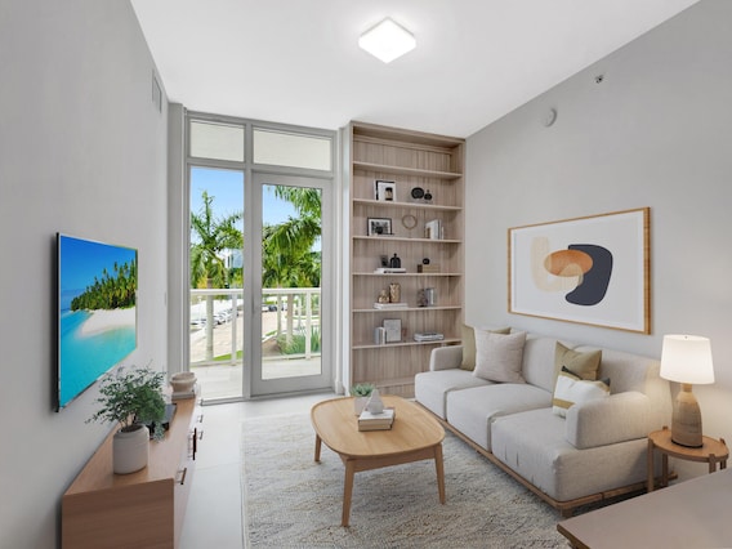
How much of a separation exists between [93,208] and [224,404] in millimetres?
2785

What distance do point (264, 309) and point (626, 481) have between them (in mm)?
3397

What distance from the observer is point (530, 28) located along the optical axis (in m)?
2.54

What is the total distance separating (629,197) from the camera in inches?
105

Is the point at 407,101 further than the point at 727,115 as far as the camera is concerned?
Yes

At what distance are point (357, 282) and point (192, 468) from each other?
247 centimetres

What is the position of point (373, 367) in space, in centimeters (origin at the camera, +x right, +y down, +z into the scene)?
(9, 106, 447)

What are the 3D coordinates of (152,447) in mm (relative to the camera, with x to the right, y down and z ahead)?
(-1007, 822, 1913)

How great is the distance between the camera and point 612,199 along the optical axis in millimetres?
2787

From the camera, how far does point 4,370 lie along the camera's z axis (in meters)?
1.17

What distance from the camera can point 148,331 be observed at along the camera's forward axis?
2.98 metres

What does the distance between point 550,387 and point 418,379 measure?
1.16 meters

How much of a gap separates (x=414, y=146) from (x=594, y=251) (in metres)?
2.48

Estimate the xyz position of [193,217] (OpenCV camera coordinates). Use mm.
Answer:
(-1733, -580, 4065)

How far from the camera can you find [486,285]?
4.18m

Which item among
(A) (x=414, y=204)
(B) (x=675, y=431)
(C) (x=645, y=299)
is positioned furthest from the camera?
(A) (x=414, y=204)

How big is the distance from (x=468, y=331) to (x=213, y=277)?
264 centimetres

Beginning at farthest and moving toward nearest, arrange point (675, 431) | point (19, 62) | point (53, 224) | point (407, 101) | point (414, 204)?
1. point (414, 204)
2. point (407, 101)
3. point (675, 431)
4. point (53, 224)
5. point (19, 62)

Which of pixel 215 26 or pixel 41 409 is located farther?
pixel 215 26

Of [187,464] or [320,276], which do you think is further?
[320,276]

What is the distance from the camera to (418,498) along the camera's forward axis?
2330 mm

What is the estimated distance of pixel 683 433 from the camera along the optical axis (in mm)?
2000

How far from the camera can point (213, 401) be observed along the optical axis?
4.09 metres
